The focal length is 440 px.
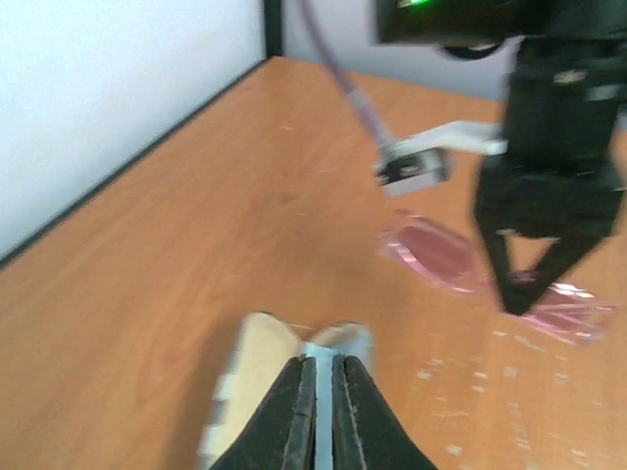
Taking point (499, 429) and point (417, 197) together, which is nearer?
point (499, 429)

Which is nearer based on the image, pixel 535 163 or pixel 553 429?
pixel 535 163

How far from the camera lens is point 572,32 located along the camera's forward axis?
0.601ft

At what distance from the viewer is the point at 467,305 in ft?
1.263

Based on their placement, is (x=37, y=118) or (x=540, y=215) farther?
(x=37, y=118)

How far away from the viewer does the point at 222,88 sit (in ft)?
2.316

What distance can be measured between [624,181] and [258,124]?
471 mm

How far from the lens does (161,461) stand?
0.288 meters

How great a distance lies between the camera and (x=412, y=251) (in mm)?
293

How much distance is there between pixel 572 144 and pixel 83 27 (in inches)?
18.39

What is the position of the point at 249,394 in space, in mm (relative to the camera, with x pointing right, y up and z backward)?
(-42, -103, -282)

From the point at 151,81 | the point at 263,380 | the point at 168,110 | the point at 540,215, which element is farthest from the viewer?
the point at 168,110

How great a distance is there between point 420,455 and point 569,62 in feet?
0.643

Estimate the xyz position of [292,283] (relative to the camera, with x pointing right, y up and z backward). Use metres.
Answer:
(-0.019, -0.044, -0.398)

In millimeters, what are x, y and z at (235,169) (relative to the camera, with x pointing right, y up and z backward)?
(-93, 79, -520)

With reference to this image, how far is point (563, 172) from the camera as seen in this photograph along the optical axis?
20.6 centimetres

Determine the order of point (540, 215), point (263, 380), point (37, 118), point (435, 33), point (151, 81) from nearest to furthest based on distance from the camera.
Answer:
point (435, 33), point (540, 215), point (263, 380), point (37, 118), point (151, 81)

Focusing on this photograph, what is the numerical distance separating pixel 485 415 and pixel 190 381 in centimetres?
21.9

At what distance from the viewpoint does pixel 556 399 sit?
323 mm

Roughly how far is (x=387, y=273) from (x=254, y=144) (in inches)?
10.17

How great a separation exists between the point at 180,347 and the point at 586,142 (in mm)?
308

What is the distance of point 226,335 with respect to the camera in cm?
35.7

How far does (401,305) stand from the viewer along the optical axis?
1.257 ft
